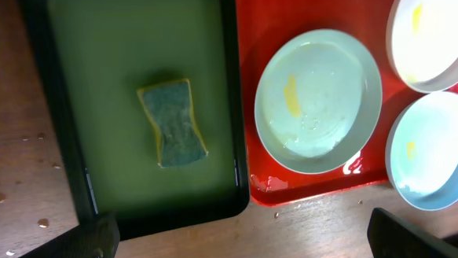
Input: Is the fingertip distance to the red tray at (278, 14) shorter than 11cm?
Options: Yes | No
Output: No
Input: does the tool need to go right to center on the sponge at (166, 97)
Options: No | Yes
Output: No
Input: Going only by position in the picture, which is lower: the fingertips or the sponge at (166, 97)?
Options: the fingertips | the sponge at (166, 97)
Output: the fingertips
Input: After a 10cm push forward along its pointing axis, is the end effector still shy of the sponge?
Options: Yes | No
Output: Yes
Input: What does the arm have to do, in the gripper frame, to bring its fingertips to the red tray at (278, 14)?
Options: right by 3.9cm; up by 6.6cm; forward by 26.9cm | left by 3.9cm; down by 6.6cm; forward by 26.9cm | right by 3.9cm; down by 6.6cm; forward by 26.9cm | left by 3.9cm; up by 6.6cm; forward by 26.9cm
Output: right by 3.9cm; up by 6.6cm; forward by 26.9cm
